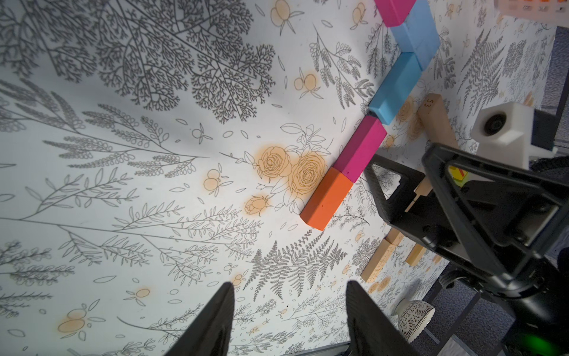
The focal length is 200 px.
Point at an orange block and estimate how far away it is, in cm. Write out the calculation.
Position in the image: (332, 189)
Opposite edges: (309, 225), (342, 174)
Size in the image = sqrt((342 - 309)**2 + (225 - 174)**2) = 61 px
True size ~ 5.9 cm
Depth = focal length * true size / size in the image = 200 * 5.9 / 61 = 19.3 cm
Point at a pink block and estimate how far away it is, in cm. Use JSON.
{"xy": [370, 134], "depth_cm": 19.7}
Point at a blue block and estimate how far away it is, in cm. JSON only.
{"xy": [400, 82], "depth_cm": 19.2}
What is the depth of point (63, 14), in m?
0.087
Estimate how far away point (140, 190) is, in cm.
12.8
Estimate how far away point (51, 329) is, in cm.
13.4
